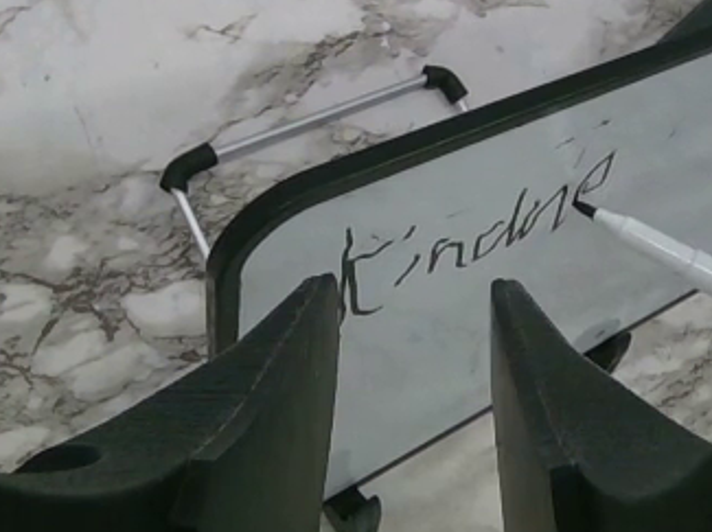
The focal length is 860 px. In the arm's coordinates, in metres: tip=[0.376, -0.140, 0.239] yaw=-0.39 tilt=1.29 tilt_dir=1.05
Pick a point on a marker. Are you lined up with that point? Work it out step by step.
Marker: at (704, 272)
Going straight down, the gripper lands at: (193, 431)
Offset right in the picture ≈ 0.104 m
Offset up in the picture ≈ 0.029 m
Picture right, in the arm's axes = (cos(yaw), sin(yaw)) = (cos(-0.39), sin(-0.39)) = (0.925, -0.380)
Picture up, in the arm's axes = (-sin(yaw), cos(yaw)) = (0.380, 0.925)
Move = offset right × picture right + offset up × picture up = 0.104 × (0.925, -0.380) + 0.029 × (0.380, 0.925) = (0.107, -0.013) m
New position = tip + move = (0.376, -0.140) + (0.107, -0.013) = (0.483, -0.153) m
Distance to move = √(0.107² + (-0.013)²) = 0.108 m
Lined up (within 0.02 m)? 0.108 ≥ 0.02, so no
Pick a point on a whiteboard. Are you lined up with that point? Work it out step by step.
Whiteboard: at (660, 134)
Going straight down, the gripper lands at: (193, 431)
Offset right in the picture ≈ 0.091 m
Offset up in the picture ≈ 0.068 m
Picture right, in the arm's axes = (cos(yaw), sin(yaw)) = (cos(-0.39), sin(-0.39)) = (0.925, -0.380)
Picture up, in the arm's axes = (-sin(yaw), cos(yaw)) = (0.380, 0.925)
Move = offset right × picture right + offset up × picture up = 0.091 × (0.925, -0.380) + 0.068 × (0.380, 0.925) = (0.110, 0.028) m
New position = tip + move = (0.376, -0.140) + (0.110, 0.028) = (0.486, -0.112) m
Distance to move = √(0.110² + 0.028²) = 0.114 m
Lined up (within 0.02 m)? 0.114 ≥ 0.02, so no
